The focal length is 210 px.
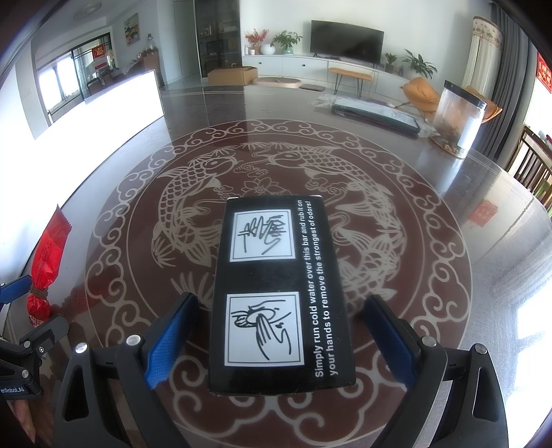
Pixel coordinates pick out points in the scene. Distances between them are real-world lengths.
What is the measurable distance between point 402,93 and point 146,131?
2713 mm

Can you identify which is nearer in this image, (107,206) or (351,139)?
(107,206)

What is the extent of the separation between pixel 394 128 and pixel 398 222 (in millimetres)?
226

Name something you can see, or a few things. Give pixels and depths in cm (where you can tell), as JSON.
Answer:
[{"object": "television", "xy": [346, 40]}, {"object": "flat plastic-wrapped package", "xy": [376, 116], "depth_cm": 28.8}, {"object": "clear plastic jar", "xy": [461, 119]}]

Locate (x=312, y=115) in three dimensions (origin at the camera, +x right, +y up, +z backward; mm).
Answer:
(51, 185, -285)

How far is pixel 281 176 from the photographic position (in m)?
0.19

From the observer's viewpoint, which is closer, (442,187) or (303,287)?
(303,287)

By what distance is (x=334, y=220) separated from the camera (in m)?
0.16

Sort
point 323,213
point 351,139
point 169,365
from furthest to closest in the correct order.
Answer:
point 351,139 > point 323,213 > point 169,365

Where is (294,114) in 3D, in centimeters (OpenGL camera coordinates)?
(2.2, 18.5, -28.5)

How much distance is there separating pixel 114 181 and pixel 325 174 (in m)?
0.25

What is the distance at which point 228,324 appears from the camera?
80 millimetres

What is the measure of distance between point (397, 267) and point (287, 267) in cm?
8.9

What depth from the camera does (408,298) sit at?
0.390ft

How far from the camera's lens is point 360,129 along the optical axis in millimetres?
265

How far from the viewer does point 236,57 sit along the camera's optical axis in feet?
7.30

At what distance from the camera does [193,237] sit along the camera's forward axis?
0.15 m

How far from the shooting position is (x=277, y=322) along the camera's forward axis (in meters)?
0.08
